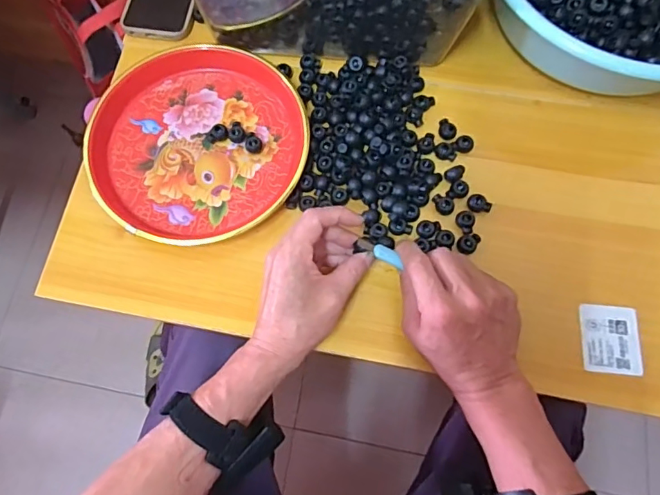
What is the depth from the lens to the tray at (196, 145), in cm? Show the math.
Edge pixels: (83, 145), (309, 145)
Real size parallel to the image plane ≈ 23.5 cm
Size in pixels = 309 - 83 = 226 px
Focal length ≈ 500 px
Distance from the camera = focal length × real size / size in pixels = 500 × 23.5 / 226 = 52.0 cm
